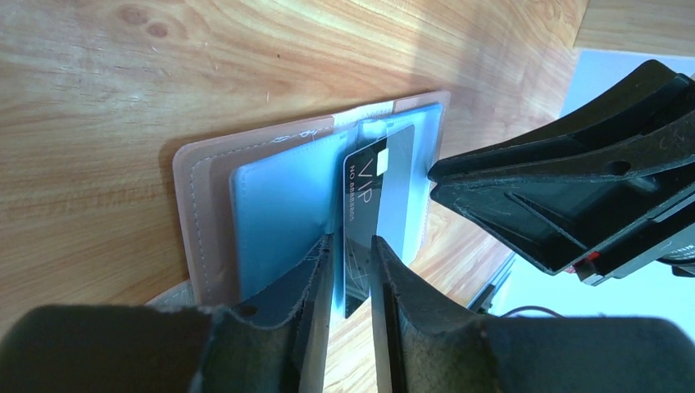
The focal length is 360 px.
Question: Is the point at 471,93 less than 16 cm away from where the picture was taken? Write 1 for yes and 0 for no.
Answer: 0

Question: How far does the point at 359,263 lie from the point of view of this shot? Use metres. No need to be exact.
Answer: 0.16 m.

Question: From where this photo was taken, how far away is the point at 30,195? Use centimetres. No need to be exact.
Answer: 7 cm.

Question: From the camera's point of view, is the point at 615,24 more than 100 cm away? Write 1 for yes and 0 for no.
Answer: 0

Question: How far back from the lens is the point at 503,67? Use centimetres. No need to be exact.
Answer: 28 cm.

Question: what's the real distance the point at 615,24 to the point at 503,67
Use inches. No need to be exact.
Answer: 13 in.

